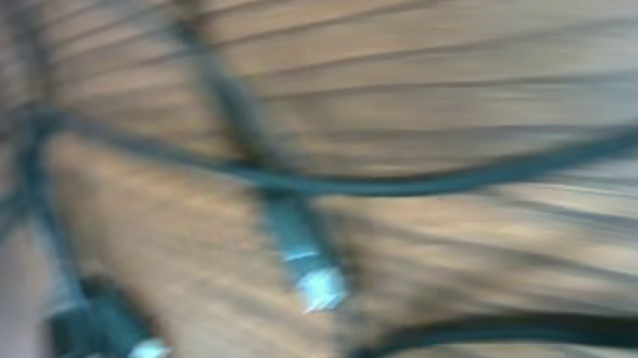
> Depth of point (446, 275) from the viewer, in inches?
5.1
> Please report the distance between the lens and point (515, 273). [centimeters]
11.7
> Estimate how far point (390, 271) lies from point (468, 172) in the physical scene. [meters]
0.031
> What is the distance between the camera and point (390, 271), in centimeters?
14.0
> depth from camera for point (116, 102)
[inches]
8.6
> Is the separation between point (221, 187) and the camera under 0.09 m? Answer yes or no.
No
